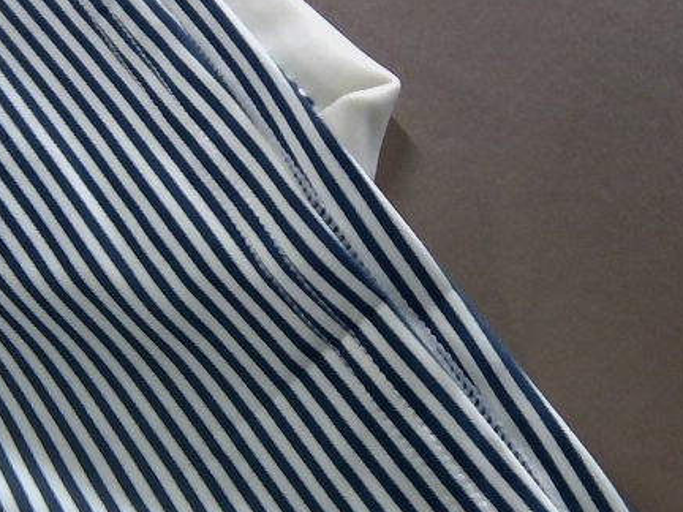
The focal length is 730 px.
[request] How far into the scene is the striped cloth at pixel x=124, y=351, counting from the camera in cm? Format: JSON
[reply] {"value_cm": 20.1}
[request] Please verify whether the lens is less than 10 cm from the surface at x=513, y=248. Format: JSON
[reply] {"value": false}
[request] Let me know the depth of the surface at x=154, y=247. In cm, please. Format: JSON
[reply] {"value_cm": 20.3}
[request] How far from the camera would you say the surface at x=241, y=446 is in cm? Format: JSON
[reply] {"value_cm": 19.2}
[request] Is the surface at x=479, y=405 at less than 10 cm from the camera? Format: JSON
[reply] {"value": false}
